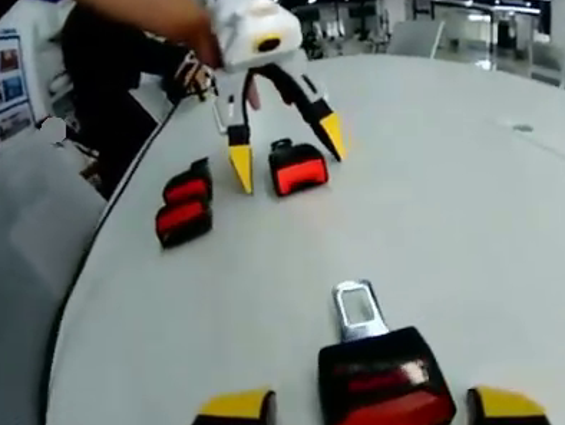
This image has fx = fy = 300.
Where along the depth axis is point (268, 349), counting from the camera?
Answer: The depth is 14.9cm.
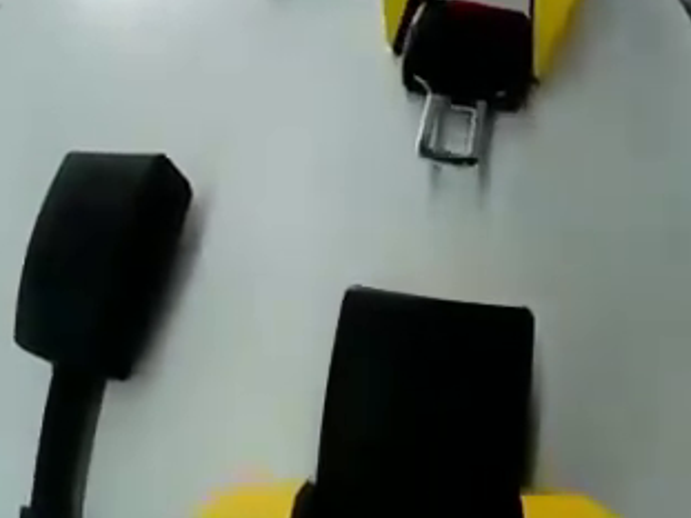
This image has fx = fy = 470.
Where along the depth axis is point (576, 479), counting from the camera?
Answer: The depth is 11.5cm.
